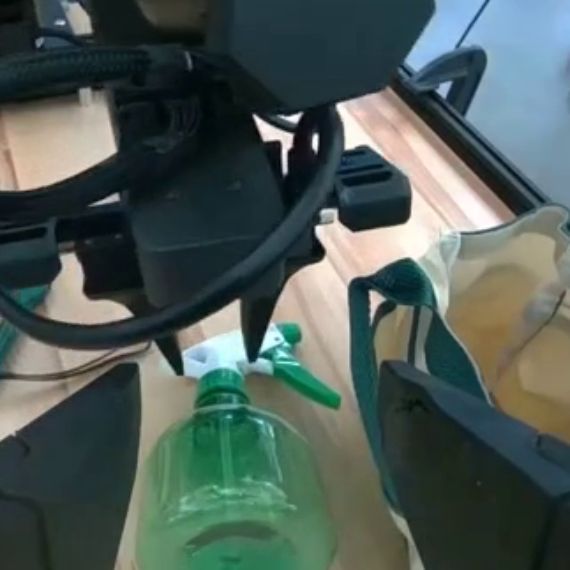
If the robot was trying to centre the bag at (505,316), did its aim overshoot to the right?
no
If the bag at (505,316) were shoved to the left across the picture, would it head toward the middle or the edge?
the middle
